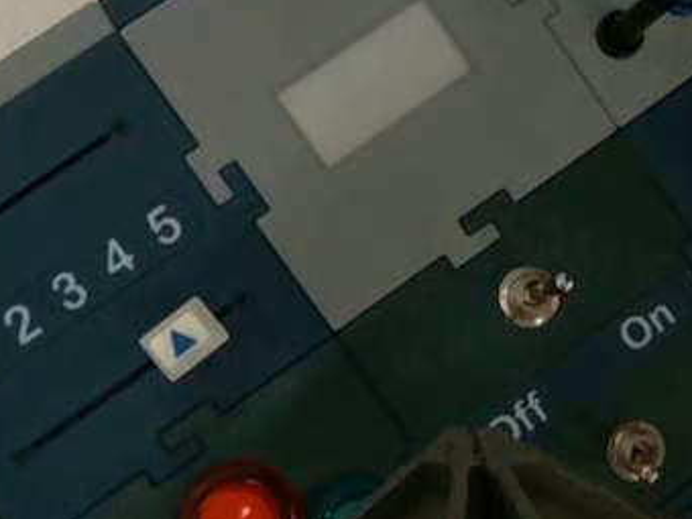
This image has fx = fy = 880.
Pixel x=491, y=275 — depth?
24.0 cm, roughly.
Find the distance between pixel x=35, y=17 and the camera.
The camera is 32.5 cm from pixel x=35, y=17.
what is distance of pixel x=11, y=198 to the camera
Approximately 23.5 cm.
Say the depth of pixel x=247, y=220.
Depth: 23.8 cm.
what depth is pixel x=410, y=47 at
Its depth is about 24.3 cm.
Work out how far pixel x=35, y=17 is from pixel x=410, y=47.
I'd say 15.3 cm.
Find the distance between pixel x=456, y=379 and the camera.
Approximately 23.7 cm.
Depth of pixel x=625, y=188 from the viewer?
I'd say 24.3 cm.
